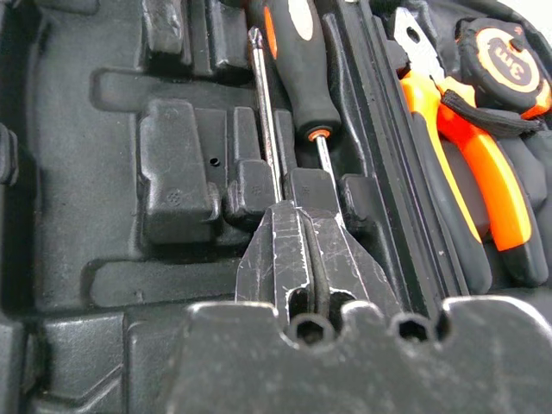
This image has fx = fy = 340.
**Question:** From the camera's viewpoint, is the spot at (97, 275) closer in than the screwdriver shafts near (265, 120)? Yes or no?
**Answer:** Yes.

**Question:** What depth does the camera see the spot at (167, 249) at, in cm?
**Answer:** 10.3 cm.

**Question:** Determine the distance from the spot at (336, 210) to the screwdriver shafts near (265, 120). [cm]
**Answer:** 4.2 cm.

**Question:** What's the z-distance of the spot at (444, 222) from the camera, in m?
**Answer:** 0.120 m.

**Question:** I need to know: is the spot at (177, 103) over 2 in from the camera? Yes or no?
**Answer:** Yes.

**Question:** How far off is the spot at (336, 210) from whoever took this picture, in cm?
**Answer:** 11.6 cm.

